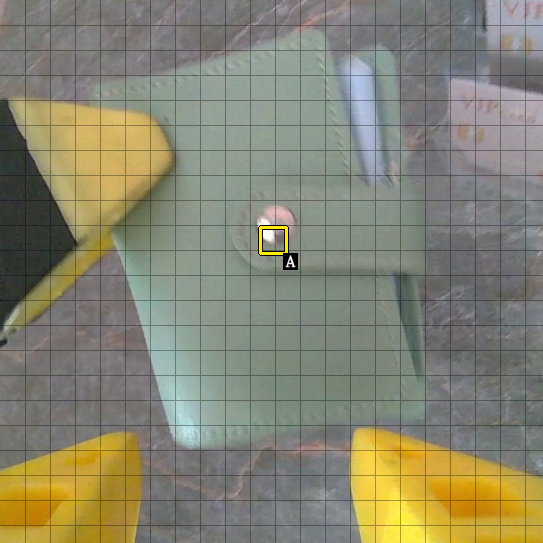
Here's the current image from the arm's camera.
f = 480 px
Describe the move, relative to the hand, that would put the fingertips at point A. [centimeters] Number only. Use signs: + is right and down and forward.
[0.8, -2.8, 4.1]
